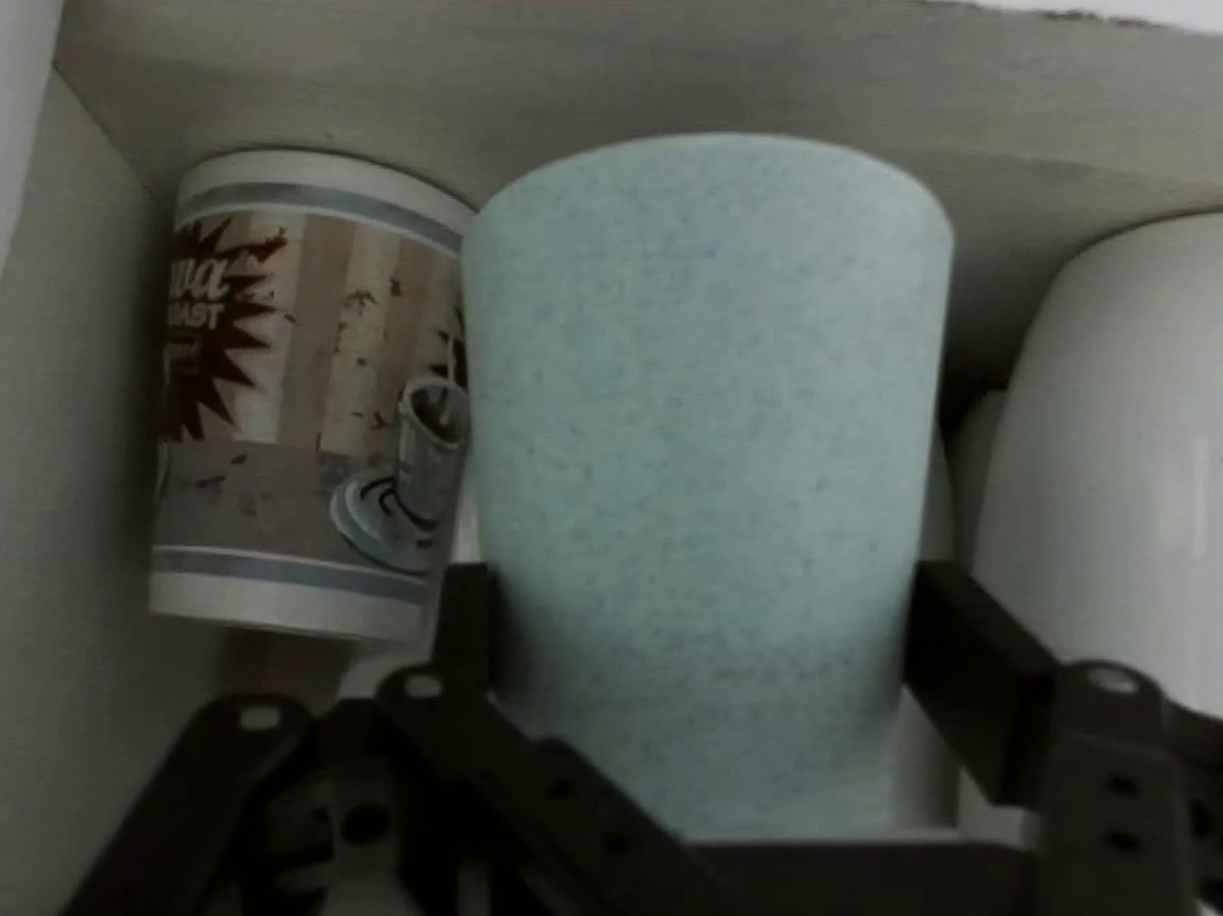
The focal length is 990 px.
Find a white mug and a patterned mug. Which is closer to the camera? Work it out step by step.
White mug: pixel (1202, 458), depth ≈ 20.7 cm
Patterned mug: pixel (296, 391), depth ≈ 23.1 cm
Comparison: 20.7 < 23.1
Closer to the camera: white mug
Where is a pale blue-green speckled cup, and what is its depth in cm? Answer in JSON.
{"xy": [707, 404], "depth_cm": 14.0}
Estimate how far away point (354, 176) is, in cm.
23.5
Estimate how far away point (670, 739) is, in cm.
14.6
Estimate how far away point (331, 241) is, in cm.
23.4
